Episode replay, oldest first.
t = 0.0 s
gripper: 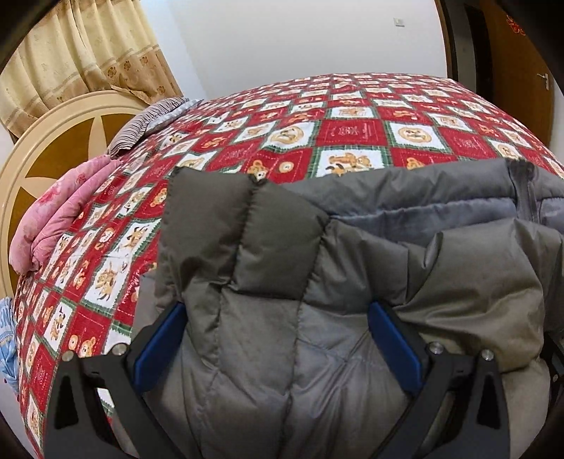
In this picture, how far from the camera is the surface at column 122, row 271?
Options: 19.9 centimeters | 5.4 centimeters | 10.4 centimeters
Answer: 19.9 centimeters
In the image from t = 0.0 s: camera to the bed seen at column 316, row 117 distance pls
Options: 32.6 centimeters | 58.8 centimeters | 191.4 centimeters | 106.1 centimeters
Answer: 32.6 centimeters
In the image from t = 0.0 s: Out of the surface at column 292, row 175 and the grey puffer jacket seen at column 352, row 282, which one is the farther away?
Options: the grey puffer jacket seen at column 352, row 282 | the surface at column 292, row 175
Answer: the surface at column 292, row 175
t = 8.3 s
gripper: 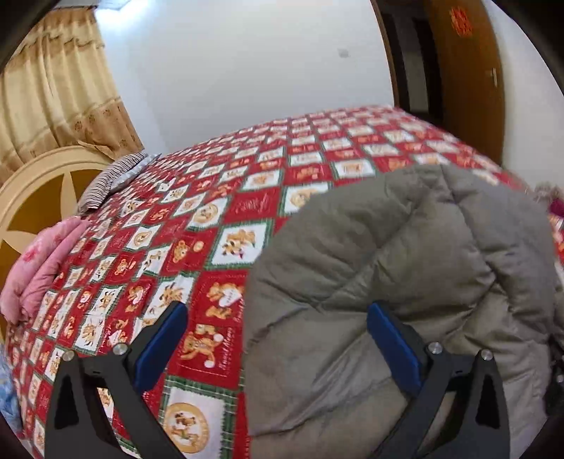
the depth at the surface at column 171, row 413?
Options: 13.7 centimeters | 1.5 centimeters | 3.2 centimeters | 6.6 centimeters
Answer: 13.7 centimeters
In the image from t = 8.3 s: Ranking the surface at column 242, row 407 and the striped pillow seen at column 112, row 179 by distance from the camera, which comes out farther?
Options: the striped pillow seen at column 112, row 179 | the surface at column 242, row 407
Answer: the striped pillow seen at column 112, row 179
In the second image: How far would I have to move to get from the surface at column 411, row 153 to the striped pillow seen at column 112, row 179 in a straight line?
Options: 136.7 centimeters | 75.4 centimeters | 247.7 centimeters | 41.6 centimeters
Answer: 136.7 centimeters
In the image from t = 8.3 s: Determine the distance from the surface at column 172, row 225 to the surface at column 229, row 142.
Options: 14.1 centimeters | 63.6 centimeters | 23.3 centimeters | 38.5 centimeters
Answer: 63.6 centimeters
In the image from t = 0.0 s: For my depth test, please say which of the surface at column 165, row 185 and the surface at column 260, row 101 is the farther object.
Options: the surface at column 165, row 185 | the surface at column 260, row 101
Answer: the surface at column 260, row 101
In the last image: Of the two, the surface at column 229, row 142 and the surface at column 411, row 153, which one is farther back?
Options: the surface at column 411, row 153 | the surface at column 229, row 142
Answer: the surface at column 229, row 142
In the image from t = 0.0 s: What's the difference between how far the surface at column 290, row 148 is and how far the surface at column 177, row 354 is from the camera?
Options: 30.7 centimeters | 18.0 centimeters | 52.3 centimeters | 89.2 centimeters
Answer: 18.0 centimeters
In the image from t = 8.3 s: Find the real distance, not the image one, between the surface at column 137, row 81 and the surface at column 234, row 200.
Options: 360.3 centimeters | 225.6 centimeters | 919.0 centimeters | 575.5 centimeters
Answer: 225.6 centimeters
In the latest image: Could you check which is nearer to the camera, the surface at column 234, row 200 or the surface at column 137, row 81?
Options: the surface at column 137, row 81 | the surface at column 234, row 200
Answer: the surface at column 234, row 200
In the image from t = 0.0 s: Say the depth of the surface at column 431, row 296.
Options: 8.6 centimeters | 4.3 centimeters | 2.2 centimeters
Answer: 8.6 centimeters
